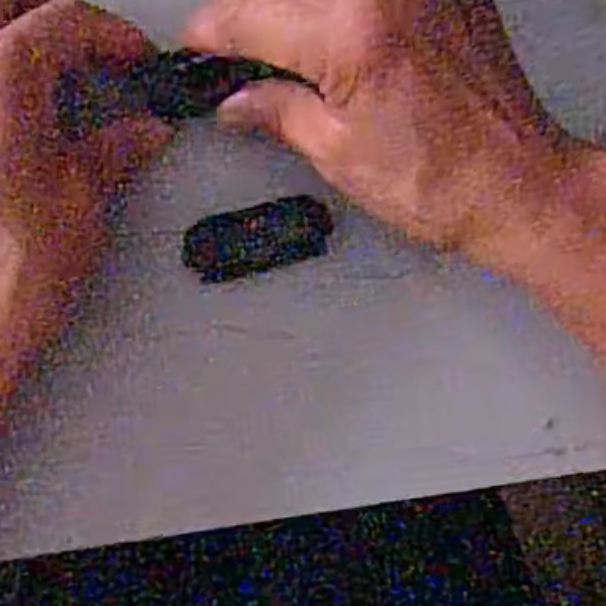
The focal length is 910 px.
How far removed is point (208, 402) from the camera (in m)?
0.311

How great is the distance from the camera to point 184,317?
30.7 centimetres

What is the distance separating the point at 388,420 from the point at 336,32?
0.144m

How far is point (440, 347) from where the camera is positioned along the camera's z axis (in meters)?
0.327

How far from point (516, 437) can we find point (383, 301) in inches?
2.69

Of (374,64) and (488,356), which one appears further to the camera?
(488,356)

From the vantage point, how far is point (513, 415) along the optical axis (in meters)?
0.329

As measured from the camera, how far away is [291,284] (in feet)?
1.042

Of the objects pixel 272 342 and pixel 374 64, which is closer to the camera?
pixel 374 64

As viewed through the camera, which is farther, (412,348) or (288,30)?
(412,348)

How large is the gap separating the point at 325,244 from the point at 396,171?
0.190 ft

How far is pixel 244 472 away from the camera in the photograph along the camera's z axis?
31.6 centimetres

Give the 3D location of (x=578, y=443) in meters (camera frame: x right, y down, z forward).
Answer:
(0.097, 0.050, 0.328)

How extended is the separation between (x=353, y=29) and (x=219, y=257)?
9.6 centimetres

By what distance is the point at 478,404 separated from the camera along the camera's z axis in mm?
329

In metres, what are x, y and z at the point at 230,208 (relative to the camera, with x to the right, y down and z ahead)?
(-0.025, -0.032, 0.309)

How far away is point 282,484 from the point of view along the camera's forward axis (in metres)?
0.320

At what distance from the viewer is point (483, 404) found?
1.081 ft

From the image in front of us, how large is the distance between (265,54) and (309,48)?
1.7 centimetres

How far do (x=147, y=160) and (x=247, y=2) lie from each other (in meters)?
0.064

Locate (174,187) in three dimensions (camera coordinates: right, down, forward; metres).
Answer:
(-0.043, -0.039, 0.301)
